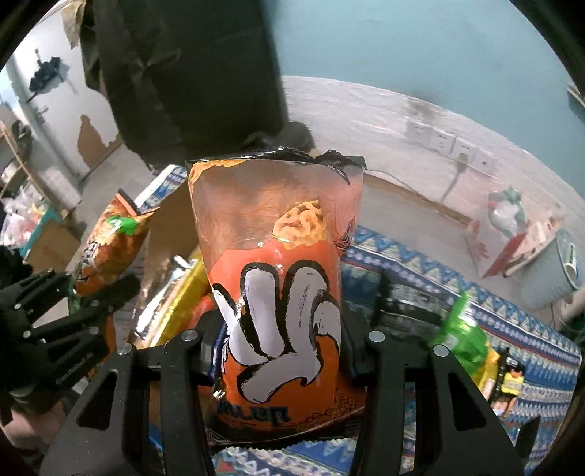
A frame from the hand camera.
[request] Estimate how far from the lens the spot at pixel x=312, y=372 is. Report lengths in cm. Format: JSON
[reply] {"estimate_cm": 6.8}
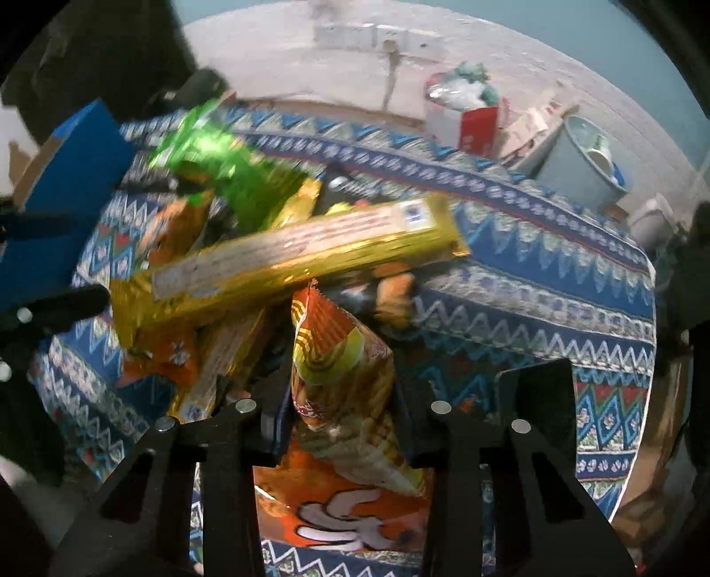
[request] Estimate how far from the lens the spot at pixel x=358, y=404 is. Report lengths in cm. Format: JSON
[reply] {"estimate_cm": 8.6}
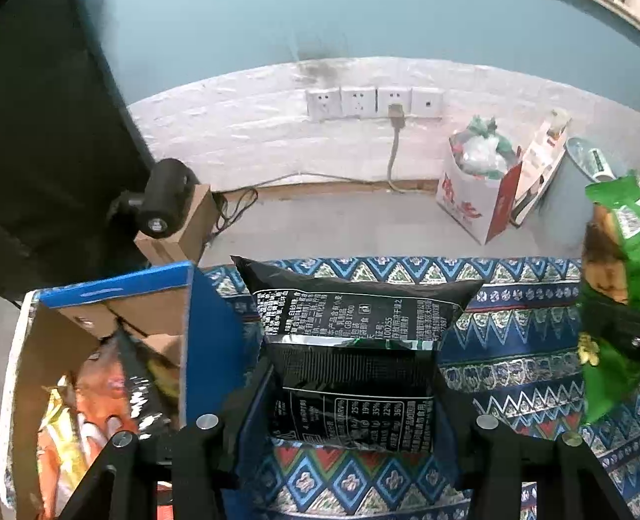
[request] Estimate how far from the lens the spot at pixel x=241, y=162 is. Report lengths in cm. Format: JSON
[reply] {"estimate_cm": 84.9}
